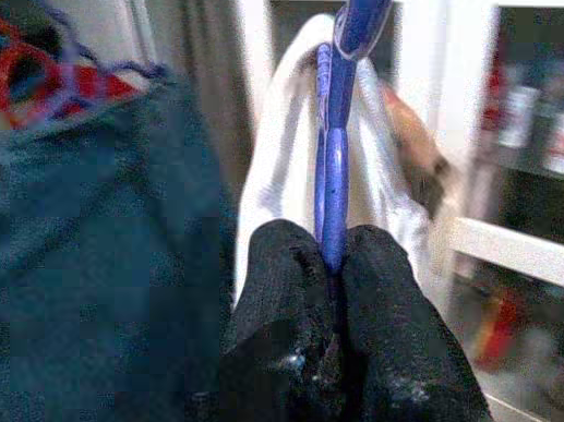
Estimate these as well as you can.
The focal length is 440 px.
depth of the surface at column 289, row 236
No need to be exact. -> 8 cm
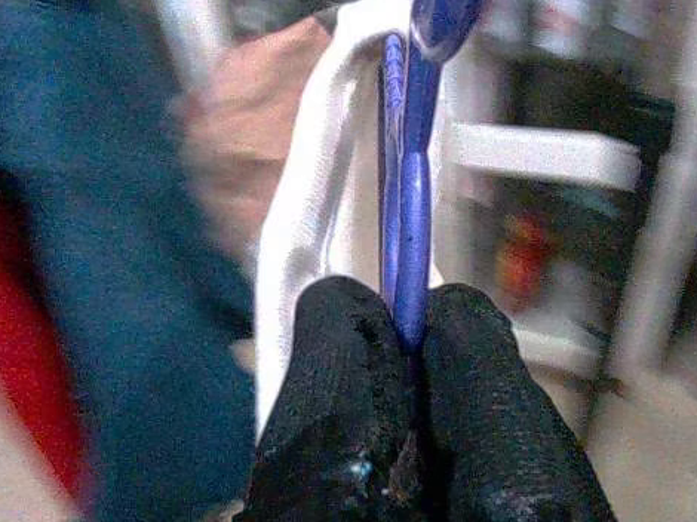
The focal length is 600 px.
depth of the surface at column 628, row 31
No need to be exact. -> 69 cm
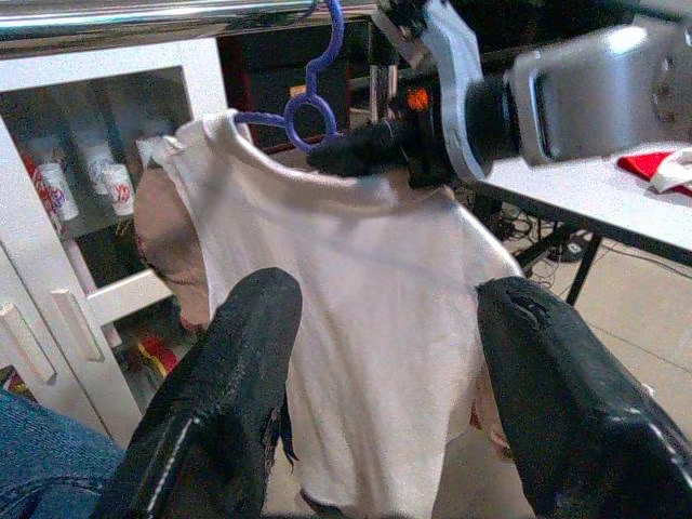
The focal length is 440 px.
depth of the surface at column 256, row 502
No need to be exact. -> 7 cm
